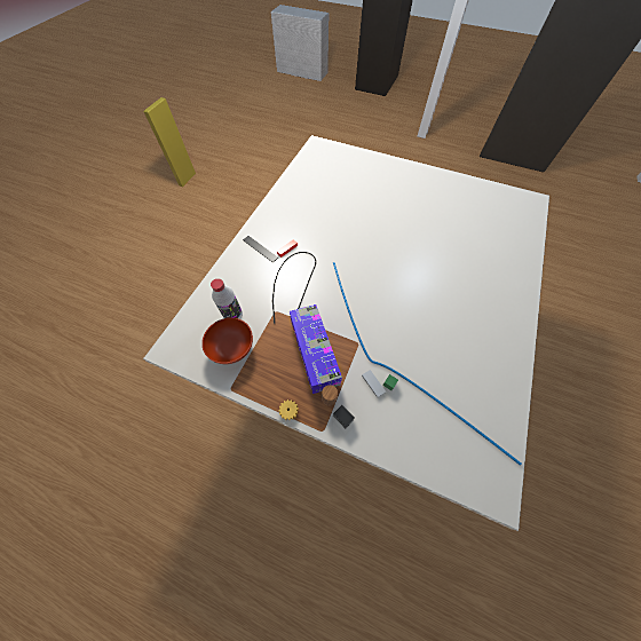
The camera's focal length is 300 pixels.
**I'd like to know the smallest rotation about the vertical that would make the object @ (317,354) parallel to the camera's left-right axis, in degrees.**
73

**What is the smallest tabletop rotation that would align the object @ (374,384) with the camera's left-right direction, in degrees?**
58

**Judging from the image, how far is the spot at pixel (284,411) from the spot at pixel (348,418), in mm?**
150

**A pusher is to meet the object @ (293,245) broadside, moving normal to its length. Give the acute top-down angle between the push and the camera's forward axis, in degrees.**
44

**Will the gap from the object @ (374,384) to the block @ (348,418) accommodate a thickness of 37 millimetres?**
Yes.

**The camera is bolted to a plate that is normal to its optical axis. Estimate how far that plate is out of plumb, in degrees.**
62

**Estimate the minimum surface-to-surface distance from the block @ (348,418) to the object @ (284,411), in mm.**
82

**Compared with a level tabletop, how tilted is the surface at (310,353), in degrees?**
0

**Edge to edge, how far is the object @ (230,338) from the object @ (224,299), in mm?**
10

